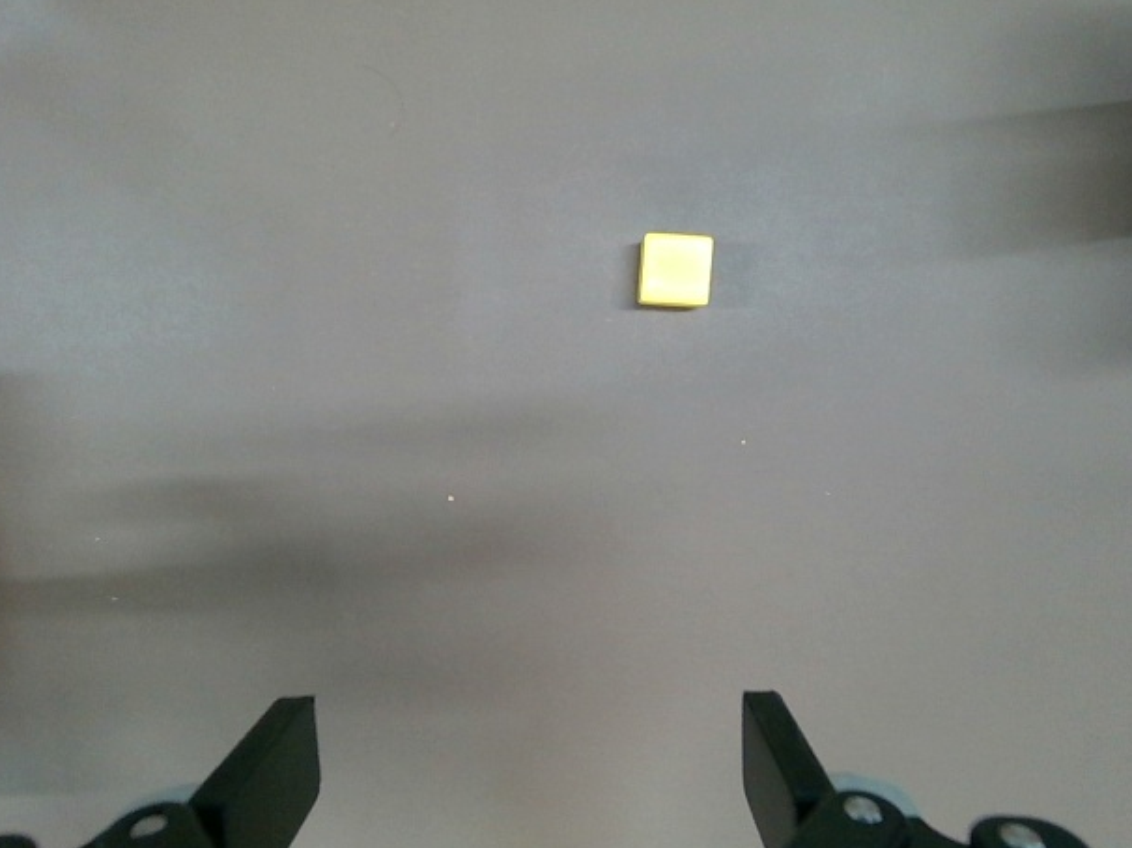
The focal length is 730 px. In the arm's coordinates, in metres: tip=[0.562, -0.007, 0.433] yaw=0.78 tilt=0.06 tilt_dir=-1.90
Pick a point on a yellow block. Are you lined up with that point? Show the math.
Yellow block: at (679, 271)
Where the gripper would land: (589, 440)
Offset right in the picture ≈ 0.069 m
Offset up in the picture ≈ 0.130 m
Picture right, in the arm's axes = (cos(yaw), sin(yaw)) = (cos(0.78), sin(0.78)) = (0.711, 0.703)
Picture up, in the arm's axes = (-sin(yaw), cos(yaw)) = (-0.703, 0.711)
Move = offset right × picture right + offset up × picture up = 0.069 × (0.711, 0.703) + 0.130 × (-0.703, 0.711) = (-0.042, 0.141) m
Target = tip + move = (0.562, -0.007) + (-0.042, 0.141) = (0.520, 0.134) m
Distance to move = √((-0.042)² + 0.141²) = 0.147 m
Lined up (within 0.02 m)? 0.147 ≥ 0.02, so no
